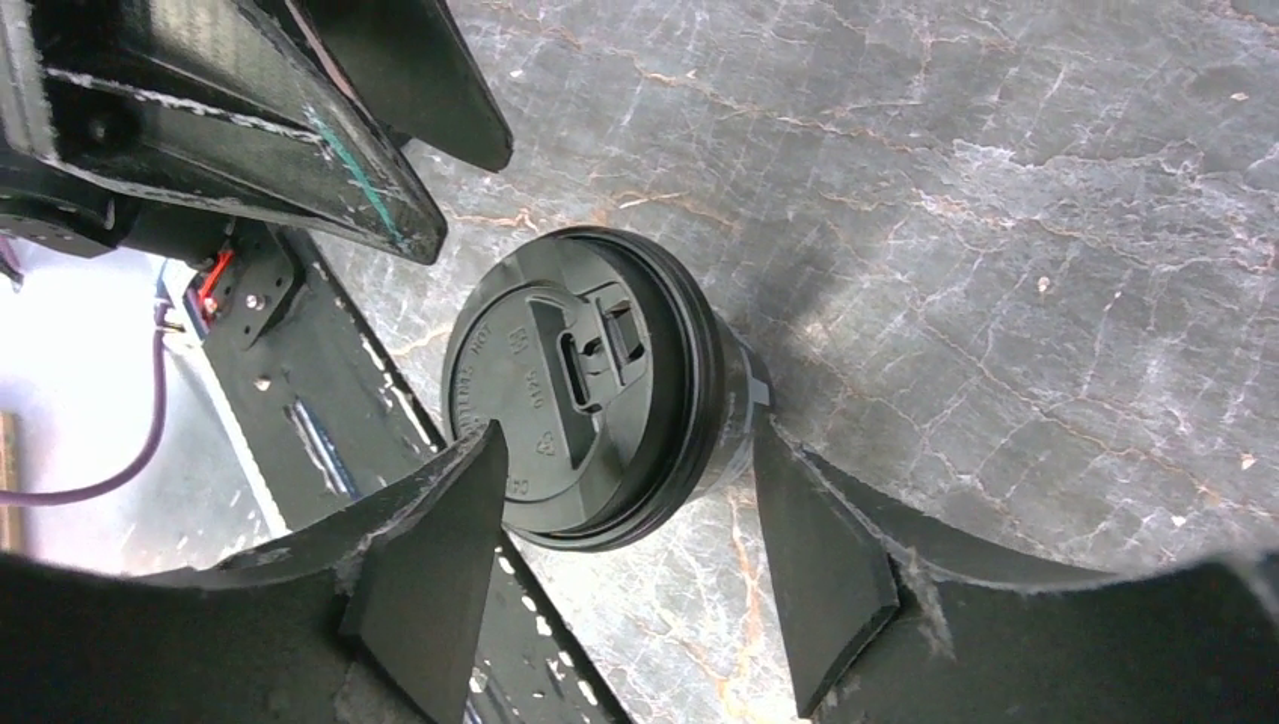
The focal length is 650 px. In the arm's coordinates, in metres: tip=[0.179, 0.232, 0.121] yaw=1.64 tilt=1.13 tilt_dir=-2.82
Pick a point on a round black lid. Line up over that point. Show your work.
Round black lid: at (570, 355)
Spot straight below the gripper: (645, 439)
Gap right in the image ≈ -0.024 m
Gap up in the image ≈ 0.024 m
Image right, in the arm's axes = (cos(yaw), sin(yaw)) = (cos(1.64), sin(1.64)) = (-0.069, 0.998)
Image up, in the arm's axes = (-sin(yaw), cos(yaw)) = (-0.998, -0.069)
Move = gap right × image right + gap up × image up = -0.024 × (-0.069, 0.998) + 0.024 × (-0.998, -0.069) = (-0.022, -0.026) m
Goal = tip + move = (0.179, 0.232) + (-0.022, -0.026) = (0.157, 0.206) m
Distance to move = √((-0.022)² + (-0.026)²) = 0.034 m
Lined up before the move (within 0.02 m)? 0.034 ≥ 0.02, so no
